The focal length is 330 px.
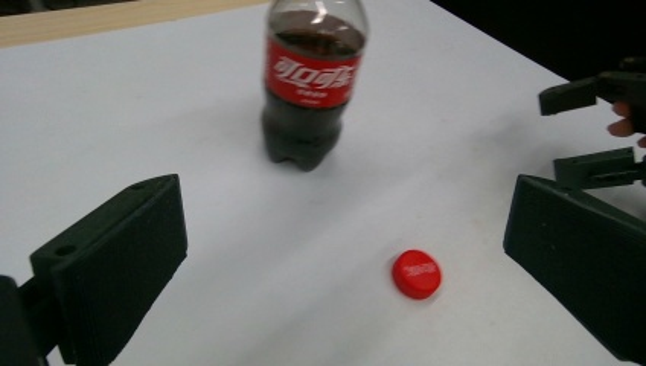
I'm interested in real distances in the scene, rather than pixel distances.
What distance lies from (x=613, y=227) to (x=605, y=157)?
0.197m

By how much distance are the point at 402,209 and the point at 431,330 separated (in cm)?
8.5

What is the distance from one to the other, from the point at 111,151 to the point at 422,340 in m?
0.242

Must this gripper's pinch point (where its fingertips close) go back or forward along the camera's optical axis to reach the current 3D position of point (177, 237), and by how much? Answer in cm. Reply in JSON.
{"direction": "back", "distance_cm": 2.8}

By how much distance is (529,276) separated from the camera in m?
0.233

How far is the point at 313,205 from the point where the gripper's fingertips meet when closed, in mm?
125

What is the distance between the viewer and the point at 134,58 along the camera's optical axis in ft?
0.977

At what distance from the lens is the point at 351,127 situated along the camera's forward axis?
11.58 inches

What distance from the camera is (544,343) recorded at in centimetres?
20.6

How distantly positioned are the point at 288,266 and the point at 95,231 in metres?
0.151

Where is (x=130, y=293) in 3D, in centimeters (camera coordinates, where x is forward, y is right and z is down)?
(6.8, -4.0, 2.3)

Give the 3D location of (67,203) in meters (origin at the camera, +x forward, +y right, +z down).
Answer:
(0.205, -0.160, 0.013)

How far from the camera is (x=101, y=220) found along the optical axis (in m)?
0.066

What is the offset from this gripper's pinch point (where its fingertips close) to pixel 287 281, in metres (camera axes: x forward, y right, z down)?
(0.087, -0.031, 0.052)

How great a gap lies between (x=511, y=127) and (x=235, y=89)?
278 millimetres

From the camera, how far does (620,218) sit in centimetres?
6.7

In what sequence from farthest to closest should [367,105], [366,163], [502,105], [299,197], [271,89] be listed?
[502,105]
[367,105]
[366,163]
[299,197]
[271,89]

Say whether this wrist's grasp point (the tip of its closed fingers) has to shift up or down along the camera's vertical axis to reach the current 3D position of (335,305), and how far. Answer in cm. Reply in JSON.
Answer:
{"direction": "down", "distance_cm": 6.5}

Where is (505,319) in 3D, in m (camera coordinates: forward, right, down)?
(0.210, 0.117, 0.087)

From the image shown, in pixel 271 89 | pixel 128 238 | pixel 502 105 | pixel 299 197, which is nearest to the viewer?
pixel 128 238

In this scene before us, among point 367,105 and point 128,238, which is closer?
point 128,238

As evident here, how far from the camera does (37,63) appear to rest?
0.892ft

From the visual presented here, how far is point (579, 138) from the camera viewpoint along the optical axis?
353mm

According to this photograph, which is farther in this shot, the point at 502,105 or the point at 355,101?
the point at 502,105

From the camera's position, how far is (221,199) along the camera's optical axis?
22.7 cm

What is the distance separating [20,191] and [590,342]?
374 millimetres
